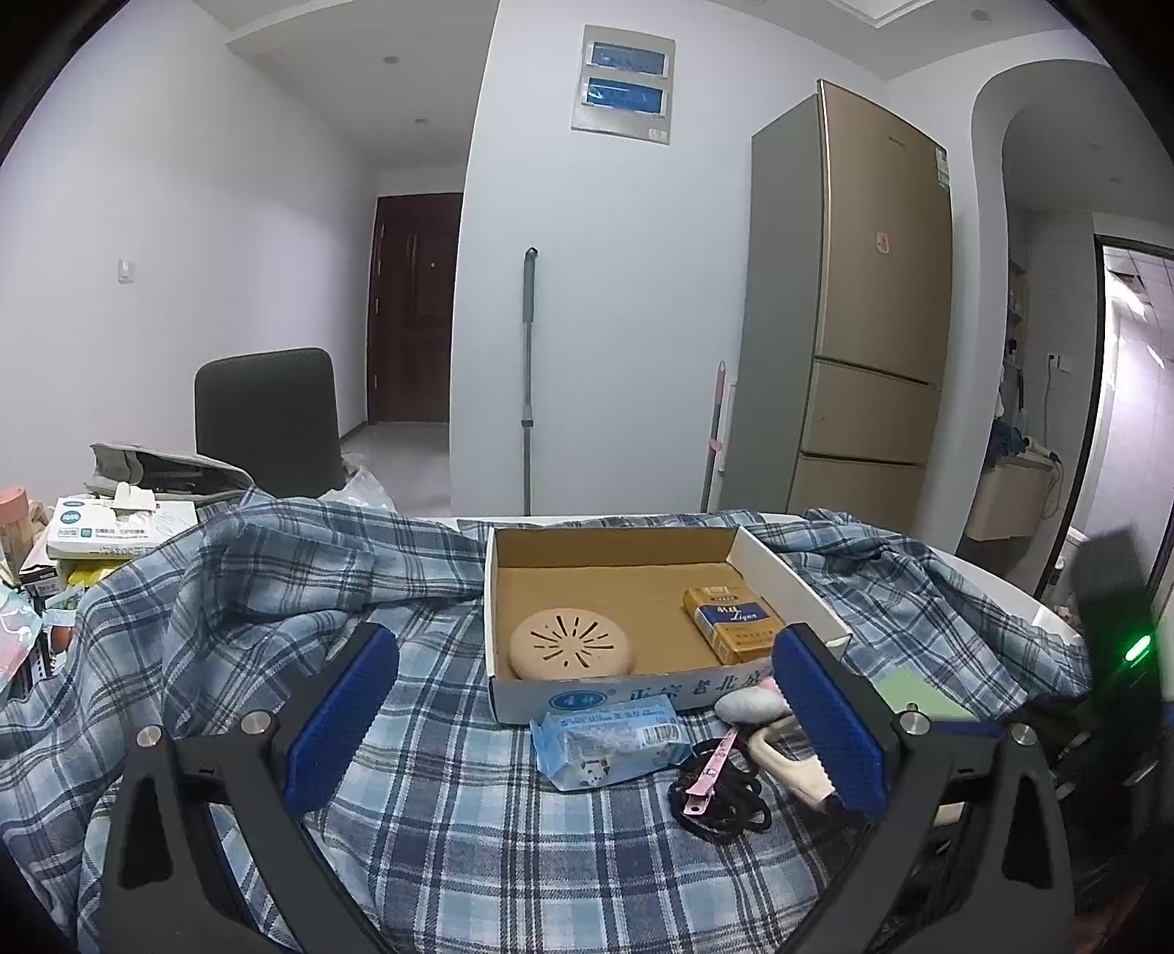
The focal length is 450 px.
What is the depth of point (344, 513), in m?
0.321
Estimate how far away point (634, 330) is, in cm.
137.3
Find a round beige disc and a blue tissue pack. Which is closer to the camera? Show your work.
Round beige disc: pixel (556, 643), depth: about 28.3 cm
Blue tissue pack: pixel (613, 743), depth: about 19.8 cm
Depths: 19.8 < 28.3
Closer: blue tissue pack
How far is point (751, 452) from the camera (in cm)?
135.5
